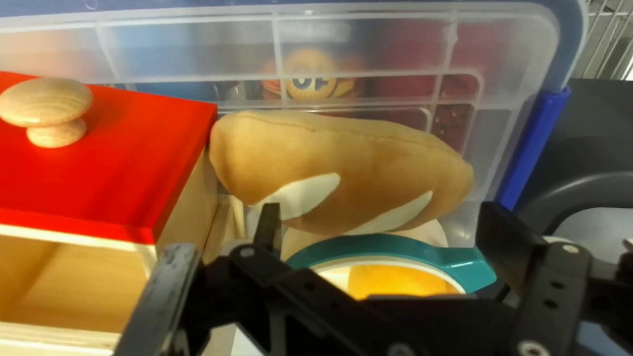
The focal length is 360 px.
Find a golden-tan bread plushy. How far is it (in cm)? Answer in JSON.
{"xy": [361, 176], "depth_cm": 16.5}
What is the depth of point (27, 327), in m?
0.169
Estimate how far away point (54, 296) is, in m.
0.223
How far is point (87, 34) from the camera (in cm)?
18.2
